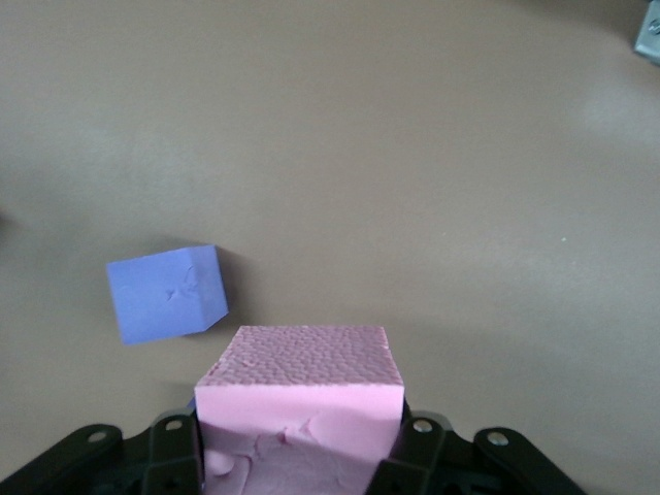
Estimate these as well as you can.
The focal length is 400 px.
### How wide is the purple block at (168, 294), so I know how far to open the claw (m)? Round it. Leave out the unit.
0.08

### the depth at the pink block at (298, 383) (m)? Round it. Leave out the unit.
0.11

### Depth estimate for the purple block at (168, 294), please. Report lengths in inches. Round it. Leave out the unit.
11

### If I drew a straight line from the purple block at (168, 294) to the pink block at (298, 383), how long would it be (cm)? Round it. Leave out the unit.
20

